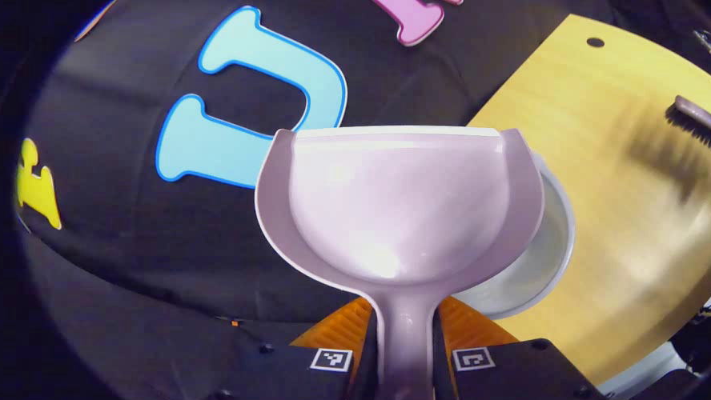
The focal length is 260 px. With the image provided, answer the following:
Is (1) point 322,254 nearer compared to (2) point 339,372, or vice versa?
(2) point 339,372

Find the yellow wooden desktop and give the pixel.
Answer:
[608, 174]

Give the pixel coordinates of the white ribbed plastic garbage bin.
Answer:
(536, 262)

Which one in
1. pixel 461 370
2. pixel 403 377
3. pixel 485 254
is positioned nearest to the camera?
pixel 461 370

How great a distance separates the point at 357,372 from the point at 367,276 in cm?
7.9

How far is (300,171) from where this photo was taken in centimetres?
17.3

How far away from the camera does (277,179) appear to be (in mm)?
166

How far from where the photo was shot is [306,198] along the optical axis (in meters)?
0.167

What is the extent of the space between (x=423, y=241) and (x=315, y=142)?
10.5cm

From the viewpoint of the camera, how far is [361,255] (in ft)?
0.495

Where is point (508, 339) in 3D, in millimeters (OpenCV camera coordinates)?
(58, 64, 74)

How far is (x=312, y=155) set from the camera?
6.86 inches

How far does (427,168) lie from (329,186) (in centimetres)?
6.5

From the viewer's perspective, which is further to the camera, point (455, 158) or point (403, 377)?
point (455, 158)

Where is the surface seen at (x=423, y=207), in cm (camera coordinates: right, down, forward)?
(4.1, 0.5, 15.2)

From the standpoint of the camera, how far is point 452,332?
87mm

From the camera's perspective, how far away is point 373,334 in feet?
0.316

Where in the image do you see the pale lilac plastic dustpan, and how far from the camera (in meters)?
(400, 206), 0.155 meters

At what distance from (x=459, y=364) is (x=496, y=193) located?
123mm

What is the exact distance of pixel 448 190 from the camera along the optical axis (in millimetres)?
152
